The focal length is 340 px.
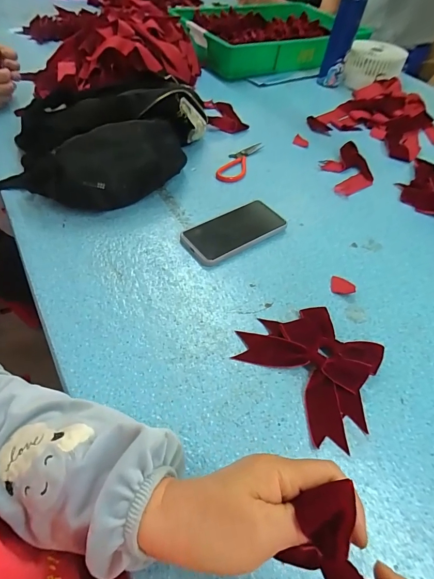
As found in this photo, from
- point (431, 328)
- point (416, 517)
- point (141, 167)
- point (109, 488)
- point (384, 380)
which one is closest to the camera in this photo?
point (109, 488)

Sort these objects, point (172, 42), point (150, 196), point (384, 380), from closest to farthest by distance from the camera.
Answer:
point (384, 380)
point (150, 196)
point (172, 42)

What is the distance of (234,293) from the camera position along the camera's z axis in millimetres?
468

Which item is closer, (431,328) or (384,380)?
(384,380)

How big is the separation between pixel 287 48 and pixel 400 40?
0.420 m

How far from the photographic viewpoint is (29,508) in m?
0.226

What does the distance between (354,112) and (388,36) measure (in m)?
0.467

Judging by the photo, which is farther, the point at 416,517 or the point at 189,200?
the point at 189,200

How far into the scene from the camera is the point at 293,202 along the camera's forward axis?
599 mm

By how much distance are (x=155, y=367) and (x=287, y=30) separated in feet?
3.758

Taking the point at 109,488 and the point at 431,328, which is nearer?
the point at 109,488

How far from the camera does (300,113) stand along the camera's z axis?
83.5 centimetres

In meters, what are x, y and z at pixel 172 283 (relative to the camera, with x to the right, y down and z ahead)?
(-0.061, -0.009, 0.469)

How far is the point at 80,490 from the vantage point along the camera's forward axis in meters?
0.218

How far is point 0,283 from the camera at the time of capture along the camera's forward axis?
0.695 m

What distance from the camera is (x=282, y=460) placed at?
219 millimetres

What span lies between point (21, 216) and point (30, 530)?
44.2 cm

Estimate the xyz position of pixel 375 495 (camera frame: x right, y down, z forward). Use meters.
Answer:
(0.150, 0.196, 0.325)

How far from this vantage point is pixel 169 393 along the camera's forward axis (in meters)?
0.367

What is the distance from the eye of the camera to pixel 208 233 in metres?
0.526

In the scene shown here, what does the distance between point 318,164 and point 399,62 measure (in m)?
0.488

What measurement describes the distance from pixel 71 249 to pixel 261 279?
27.6cm

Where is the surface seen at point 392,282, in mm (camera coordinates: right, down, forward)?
(256, -10, 509)
